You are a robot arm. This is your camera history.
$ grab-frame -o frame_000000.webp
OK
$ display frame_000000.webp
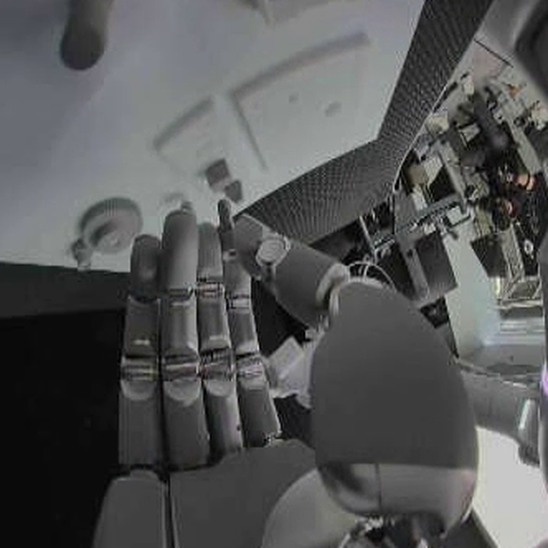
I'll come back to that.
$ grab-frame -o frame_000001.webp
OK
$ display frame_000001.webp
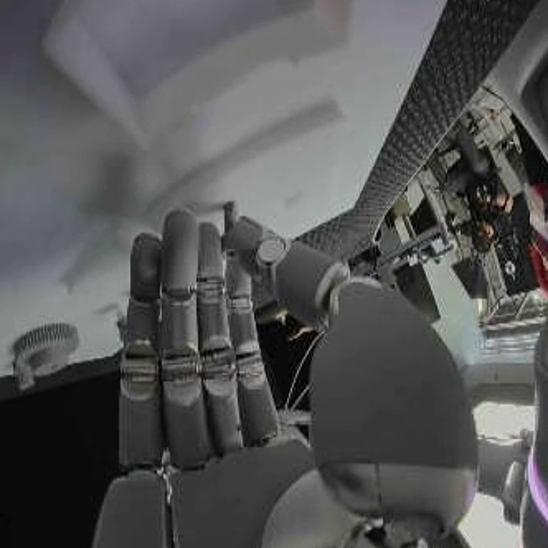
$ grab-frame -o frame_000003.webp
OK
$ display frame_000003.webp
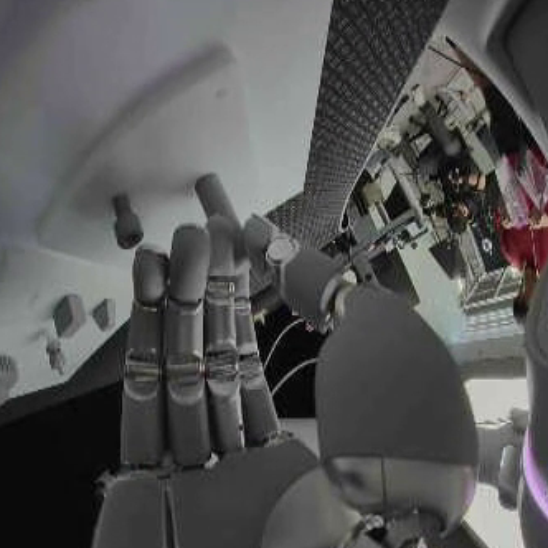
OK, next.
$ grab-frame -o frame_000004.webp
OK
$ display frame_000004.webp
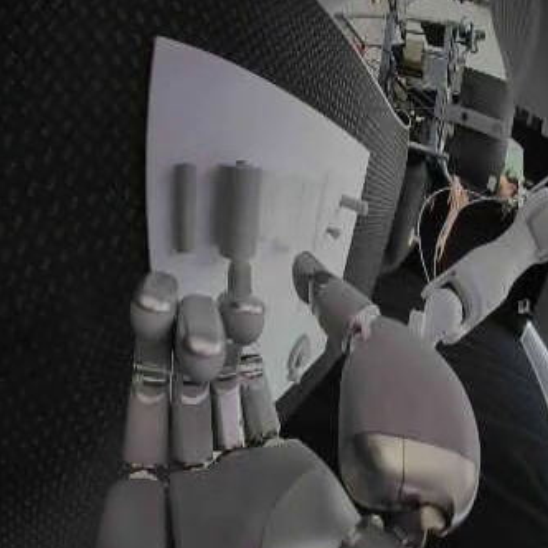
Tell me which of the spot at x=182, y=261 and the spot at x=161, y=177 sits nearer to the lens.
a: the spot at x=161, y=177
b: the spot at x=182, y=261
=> a
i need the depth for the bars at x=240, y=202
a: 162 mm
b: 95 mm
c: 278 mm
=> a
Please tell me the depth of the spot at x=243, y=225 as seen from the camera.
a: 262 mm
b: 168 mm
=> b
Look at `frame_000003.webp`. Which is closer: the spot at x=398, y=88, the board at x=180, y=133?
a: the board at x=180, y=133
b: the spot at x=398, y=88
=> a
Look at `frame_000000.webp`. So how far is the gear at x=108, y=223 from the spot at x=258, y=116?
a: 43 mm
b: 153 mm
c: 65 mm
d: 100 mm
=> b
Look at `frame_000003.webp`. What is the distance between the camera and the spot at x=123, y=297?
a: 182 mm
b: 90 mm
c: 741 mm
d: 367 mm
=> a
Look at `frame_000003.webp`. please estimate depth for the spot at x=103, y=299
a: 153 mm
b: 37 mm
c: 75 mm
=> a
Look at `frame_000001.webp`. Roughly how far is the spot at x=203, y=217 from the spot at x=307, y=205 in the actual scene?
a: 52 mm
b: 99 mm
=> b
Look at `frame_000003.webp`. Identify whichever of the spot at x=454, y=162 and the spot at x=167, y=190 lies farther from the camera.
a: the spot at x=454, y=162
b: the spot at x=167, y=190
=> a
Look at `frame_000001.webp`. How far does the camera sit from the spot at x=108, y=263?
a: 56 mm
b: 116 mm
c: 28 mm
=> b
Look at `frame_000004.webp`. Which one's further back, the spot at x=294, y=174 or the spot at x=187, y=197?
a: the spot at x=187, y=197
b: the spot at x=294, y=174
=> b
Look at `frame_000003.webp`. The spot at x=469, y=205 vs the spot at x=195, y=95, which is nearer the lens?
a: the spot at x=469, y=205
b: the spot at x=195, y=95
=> b
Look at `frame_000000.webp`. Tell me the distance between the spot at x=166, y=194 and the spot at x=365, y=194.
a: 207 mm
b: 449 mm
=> b
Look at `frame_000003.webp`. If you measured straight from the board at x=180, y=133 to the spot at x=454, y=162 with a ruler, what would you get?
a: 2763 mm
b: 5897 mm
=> a
